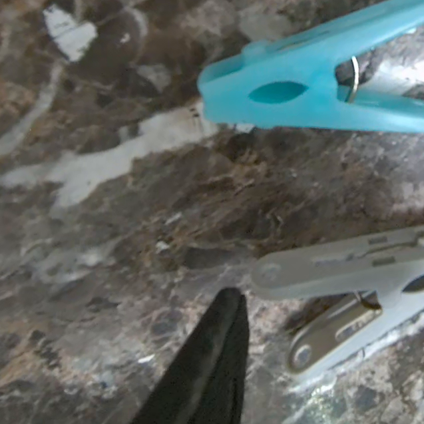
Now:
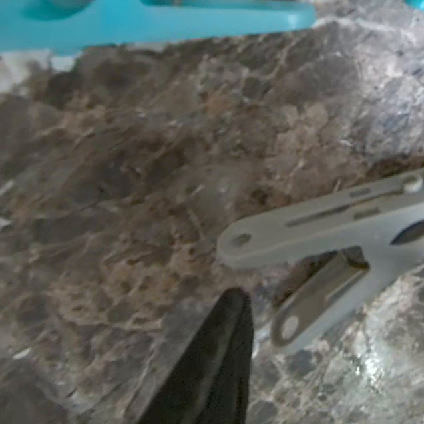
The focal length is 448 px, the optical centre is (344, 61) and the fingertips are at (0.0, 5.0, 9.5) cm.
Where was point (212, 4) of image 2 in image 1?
[377, 102]
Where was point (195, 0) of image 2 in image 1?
[363, 96]
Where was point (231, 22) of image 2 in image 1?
[395, 123]
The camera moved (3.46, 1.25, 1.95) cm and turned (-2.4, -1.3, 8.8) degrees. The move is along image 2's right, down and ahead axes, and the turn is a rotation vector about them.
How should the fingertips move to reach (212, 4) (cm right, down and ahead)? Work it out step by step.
Match in image 1: (377, 102)
Lens distortion: small
Corrected for the turn = (377, 102) rotated by (2.4, 1.3, -8.8) degrees = (392, 77)
Parallax in x = 392 - 212 = 180 px
Pixels from centre = 392 - 344 = 48 px
Depth = (focal length * move right - pixels from centre * move ahead) / parallax = (448 * 3.46 - 48 * 1.95) / 180 = (1550.08 - 93.6) / 180 = 1456.48 / 180 = 8.1 cm
Right of the camera = (x - centre x) * depth / focal length = (212 - 344) * 8.1 / 448 = -2.4 cm
Down from the camera = (y - centre y) * depth / focal length = (4 - 61) * 8.1 / 448 = -1.0 cm
From the fingertips = (right, down, depth) - fingertips = (-2.4, -1.0, 8.1) - (0.0, 5.0, 9.5) = (-2.4, -6.0, -1.4) cm
If I closed now, would that point be between the fingertips? no
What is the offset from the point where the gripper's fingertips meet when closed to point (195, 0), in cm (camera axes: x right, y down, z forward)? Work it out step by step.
Match in image 1: (363, 96)
Lens distortion: small
Corrected for the turn = (363, 96) rotated by (2.4, 1.3, -8.8) degrees = (377, 73)
Parallax in x = 377 - 195 = 182 px
Pixels from centre = 377 - 344 = 33 px
Depth = (focal length * move right - pixels from centre * move ahead) / parallax = (448 * 3.46 - 33 * 1.95) / 182 = (1550.08 - 64.35) / 182 = 1485.73 / 182 = 8.2 cm
Right of the camera = (x - centre x) * depth / focal length = (195 - 344) * 8.2 / 448 = -2.7 cm
Down from the camera = (y - centre y) * depth / focal length = (0 - 61) * 8.2 / 448 = -1.1 cm
From the fingertips = (right, down, depth) - fingertips = (-2.7, -1.1, 8.2) - (0.0, 5.0, 9.5) = (-2.7, -6.1, -1.3) cm
If I closed now, would that point be between the fingertips? no
